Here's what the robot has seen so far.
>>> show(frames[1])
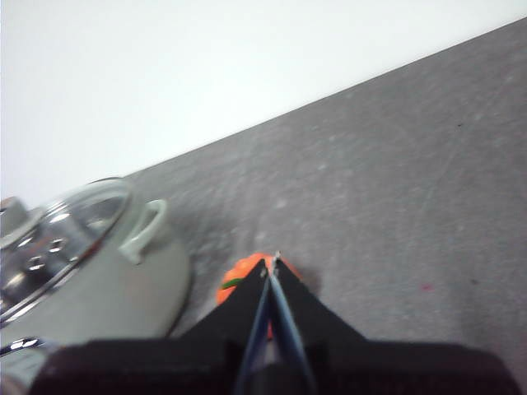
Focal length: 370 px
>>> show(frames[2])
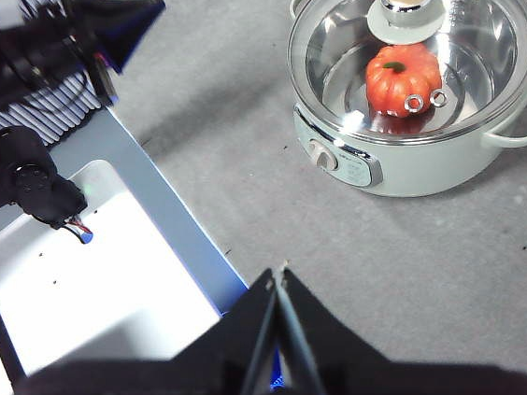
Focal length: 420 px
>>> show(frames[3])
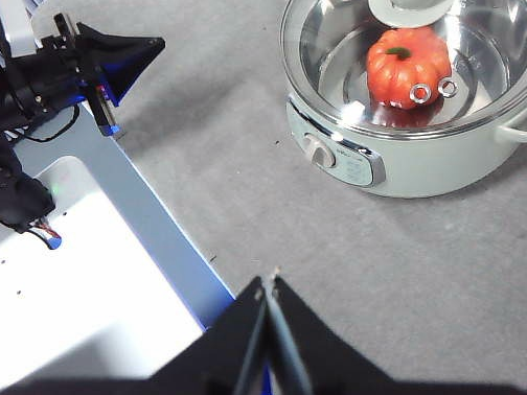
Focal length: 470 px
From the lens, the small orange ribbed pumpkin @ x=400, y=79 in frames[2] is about forty-three centimetres away.
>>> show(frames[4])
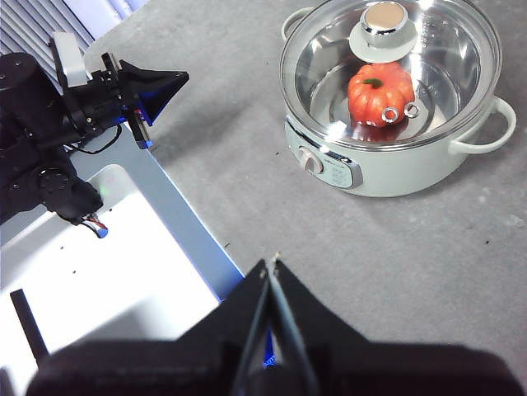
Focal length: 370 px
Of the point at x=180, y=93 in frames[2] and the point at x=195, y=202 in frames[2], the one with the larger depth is the point at x=180, y=93 in frames[2].
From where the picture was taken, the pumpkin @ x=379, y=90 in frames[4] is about forty-four centimetres away.
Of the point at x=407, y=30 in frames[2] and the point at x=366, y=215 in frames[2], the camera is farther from the point at x=366, y=215 in frames[2].
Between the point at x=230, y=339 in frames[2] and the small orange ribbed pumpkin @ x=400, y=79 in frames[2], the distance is forty-one centimetres.
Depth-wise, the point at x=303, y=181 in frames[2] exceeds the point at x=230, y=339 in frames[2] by forty-five centimetres.
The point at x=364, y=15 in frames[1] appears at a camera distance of sixty-seven centimetres.
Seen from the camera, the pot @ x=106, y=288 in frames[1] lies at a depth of thirty-four centimetres.
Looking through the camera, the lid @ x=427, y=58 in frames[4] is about forty-nine centimetres away.
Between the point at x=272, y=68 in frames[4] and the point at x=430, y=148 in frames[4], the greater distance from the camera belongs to the point at x=272, y=68 in frames[4].
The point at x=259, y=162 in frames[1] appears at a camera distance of sixty-six centimetres.
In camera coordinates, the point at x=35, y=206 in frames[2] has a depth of fifty-one centimetres.
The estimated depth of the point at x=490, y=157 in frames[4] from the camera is forty-nine centimetres.
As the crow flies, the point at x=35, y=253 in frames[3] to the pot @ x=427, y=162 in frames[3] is forty-six centimetres.
